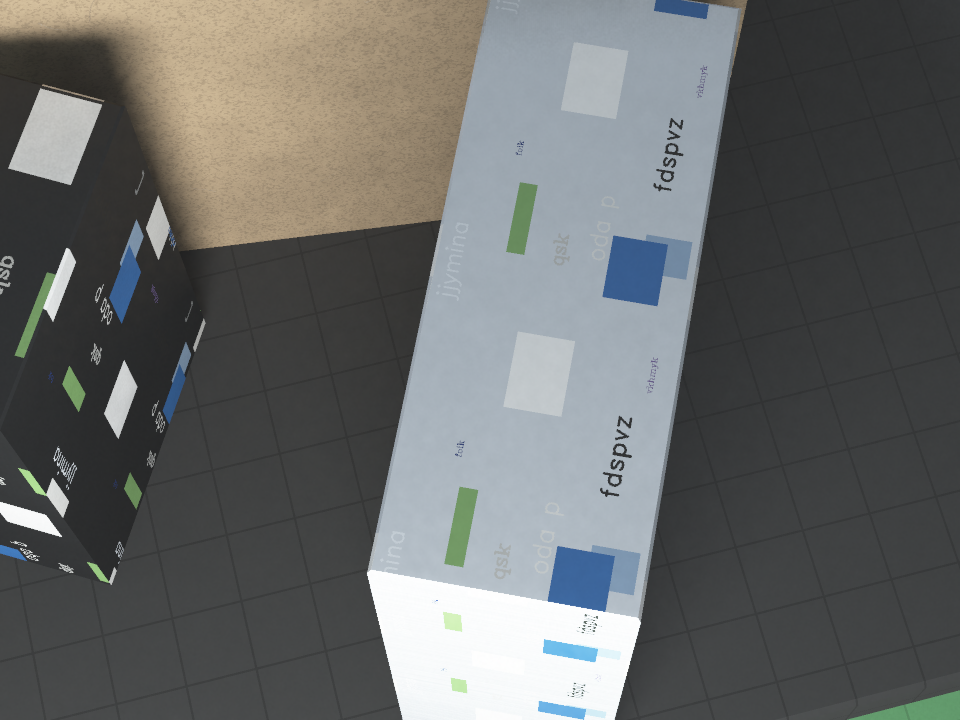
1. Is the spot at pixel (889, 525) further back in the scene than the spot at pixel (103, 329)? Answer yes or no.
yes
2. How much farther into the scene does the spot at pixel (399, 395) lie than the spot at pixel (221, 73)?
99 millimeters
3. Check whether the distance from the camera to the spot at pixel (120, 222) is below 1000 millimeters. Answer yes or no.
yes
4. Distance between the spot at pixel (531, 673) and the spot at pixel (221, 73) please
203 millimeters
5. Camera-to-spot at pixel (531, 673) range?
568 millimeters
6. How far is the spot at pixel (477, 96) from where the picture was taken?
537 millimeters
